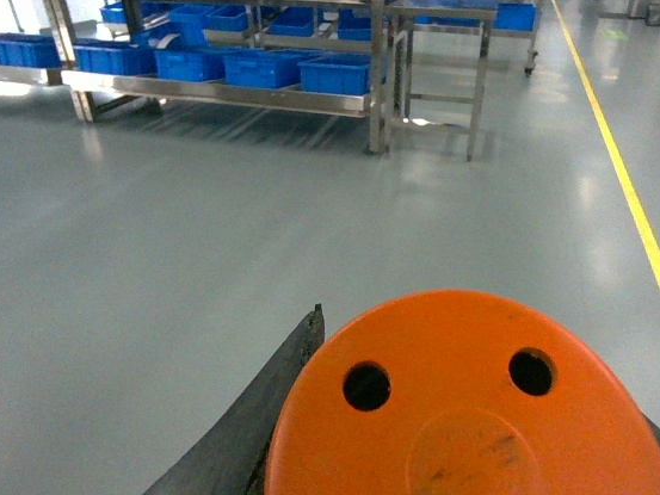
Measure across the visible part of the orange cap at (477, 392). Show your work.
Real size ≈ 5.3 cm
Endpoints: (290, 392), (628, 392)
Size in the image = 628 - 290 = 338 px
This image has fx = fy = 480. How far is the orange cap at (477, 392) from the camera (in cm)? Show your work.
Depth = focal length · real size / size in the image = 480 · 5.3 / 338 = 7.5 cm
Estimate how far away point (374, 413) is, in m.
0.074
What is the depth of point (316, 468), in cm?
7.1
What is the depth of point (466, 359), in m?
0.073
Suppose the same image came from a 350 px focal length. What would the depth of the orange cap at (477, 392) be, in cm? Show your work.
Depth = focal length · real size / size in the image = 350 · 5.3 / 338 = 5.5 cm
